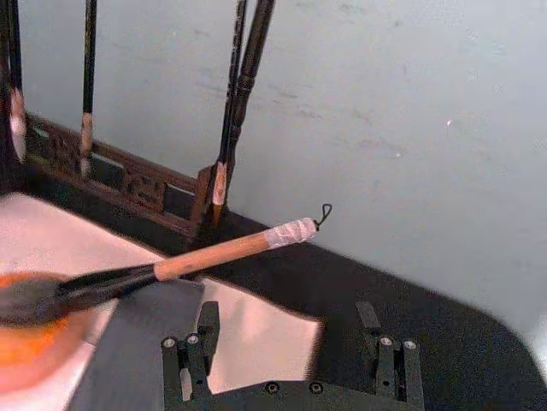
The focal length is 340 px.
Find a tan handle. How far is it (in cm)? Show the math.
Location: (299, 230)
Opposite edges: (154, 272), (315, 226)
Size in the image = √((315 - 154)² + (272 - 226)²) = 167 px
True size ≈ 11.5 cm
Distance from the camera = focal length · true size / size in the image = 340 · 11.5 / 167 = 23.4 cm
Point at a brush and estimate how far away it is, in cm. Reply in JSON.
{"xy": [32, 301], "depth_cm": 23.4}
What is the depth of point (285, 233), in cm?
22.3
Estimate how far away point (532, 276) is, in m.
0.413
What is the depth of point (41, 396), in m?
0.225
